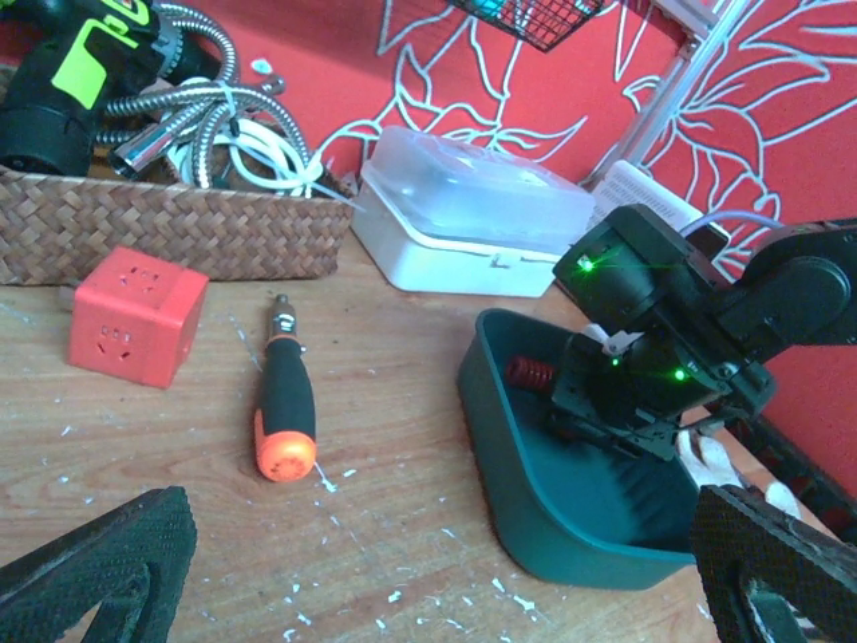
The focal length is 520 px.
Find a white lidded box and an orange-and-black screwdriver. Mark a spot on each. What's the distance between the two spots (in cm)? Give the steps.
White lidded box: pixel (469, 213), depth: about 53.8 cm
Orange-and-black screwdriver: pixel (284, 401), depth: about 32.5 cm
Difference across the image: about 20.7 cm
Depth difference = 53.8 - 32.5 = 21.3 cm
Total distance = sqrt(difference across the image^2 + depth difference^2) = sqrt(20.7^2 + 21.3^2) = 29.7 cm
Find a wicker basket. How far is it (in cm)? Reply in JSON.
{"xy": [174, 227], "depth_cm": 37.5}
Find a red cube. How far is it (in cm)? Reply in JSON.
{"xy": [135, 312], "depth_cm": 29.8}
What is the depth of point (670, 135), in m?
0.818
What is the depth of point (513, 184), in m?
0.566
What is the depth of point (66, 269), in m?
0.350
